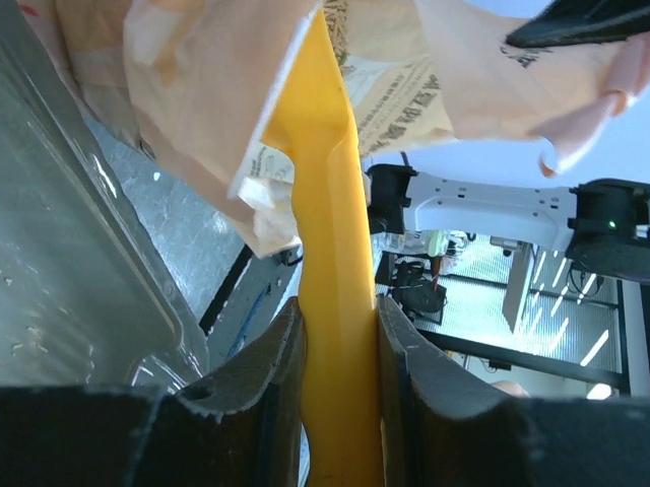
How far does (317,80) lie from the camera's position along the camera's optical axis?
0.450 feet

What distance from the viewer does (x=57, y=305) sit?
0.27 metres

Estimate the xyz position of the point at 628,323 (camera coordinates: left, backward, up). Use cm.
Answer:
(-290.8, -402.4, -76.7)

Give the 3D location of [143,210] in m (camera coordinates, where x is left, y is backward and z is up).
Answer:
(0.134, -0.332, 0.024)

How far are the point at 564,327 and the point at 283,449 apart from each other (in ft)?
16.59

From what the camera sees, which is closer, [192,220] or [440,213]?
[192,220]

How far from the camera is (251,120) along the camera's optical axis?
0.13 m

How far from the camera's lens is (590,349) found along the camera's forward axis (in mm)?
4190

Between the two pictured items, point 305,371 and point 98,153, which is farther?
point 98,153

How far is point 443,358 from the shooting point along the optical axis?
0.290ft

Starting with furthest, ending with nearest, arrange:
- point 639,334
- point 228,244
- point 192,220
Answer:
point 639,334
point 228,244
point 192,220

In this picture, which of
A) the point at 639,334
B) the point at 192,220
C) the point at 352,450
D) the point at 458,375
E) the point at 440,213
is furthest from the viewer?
the point at 639,334

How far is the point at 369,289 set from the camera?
121 mm

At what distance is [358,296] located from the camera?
11.8 centimetres

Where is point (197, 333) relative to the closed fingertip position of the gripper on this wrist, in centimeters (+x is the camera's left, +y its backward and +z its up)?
(8.7, -13.3, -3.8)

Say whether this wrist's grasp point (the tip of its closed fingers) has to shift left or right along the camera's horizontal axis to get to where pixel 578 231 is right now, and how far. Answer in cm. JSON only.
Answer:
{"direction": "right", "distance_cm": 26.9}

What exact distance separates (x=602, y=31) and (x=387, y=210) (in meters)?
0.35

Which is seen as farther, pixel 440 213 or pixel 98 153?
pixel 440 213

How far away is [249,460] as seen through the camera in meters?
0.06

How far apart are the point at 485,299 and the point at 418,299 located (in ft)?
2.28

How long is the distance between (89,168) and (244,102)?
97 millimetres

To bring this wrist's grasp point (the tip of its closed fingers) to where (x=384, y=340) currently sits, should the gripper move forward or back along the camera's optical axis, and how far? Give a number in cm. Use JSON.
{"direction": "back", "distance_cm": 4.5}

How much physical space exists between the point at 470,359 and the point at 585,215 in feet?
13.95

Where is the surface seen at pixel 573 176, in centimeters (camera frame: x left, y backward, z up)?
(-45.5, -77.8, 12.4)

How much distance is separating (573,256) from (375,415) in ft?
1.50

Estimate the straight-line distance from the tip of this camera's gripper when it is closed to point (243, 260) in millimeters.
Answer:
360

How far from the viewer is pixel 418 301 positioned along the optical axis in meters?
4.25
